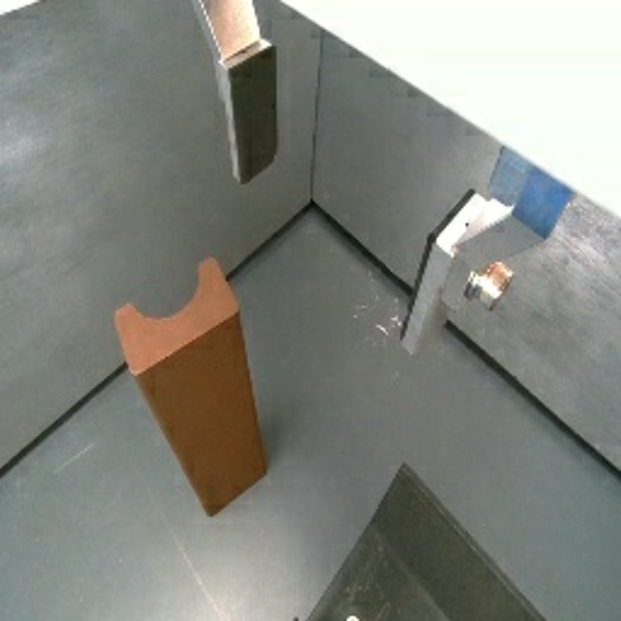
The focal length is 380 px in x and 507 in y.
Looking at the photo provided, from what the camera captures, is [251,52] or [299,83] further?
[299,83]

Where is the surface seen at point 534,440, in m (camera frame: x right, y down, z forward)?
(0.182, 0.075, 0.295)

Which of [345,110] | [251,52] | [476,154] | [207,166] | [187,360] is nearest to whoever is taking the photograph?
[251,52]

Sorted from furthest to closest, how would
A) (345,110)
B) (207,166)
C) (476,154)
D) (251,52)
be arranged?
(345,110) > (207,166) > (476,154) > (251,52)

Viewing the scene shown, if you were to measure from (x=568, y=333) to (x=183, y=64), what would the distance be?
14.24 inches

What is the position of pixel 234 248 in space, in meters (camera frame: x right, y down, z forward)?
(-0.067, -0.047, 0.370)

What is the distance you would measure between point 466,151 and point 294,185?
0.170 m

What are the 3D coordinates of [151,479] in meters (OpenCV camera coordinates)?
(-0.113, 0.093, 0.282)

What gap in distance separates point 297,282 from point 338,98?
6.16 inches

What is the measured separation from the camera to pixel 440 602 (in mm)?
237

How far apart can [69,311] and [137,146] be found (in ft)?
0.378

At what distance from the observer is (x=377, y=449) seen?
0.292m

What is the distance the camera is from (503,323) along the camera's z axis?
12.39 inches

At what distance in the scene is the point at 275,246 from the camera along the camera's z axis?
0.391 meters

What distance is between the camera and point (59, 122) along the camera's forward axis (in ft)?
0.946

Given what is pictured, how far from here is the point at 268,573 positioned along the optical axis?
9.94 inches

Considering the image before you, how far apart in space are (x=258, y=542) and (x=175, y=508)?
6.3cm

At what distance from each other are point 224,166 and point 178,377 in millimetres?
223

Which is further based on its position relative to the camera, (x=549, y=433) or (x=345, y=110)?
(x=345, y=110)

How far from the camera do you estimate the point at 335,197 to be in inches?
15.76

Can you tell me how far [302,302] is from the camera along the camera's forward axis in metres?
0.359

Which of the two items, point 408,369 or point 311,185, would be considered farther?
point 311,185

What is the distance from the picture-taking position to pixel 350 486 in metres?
0.279
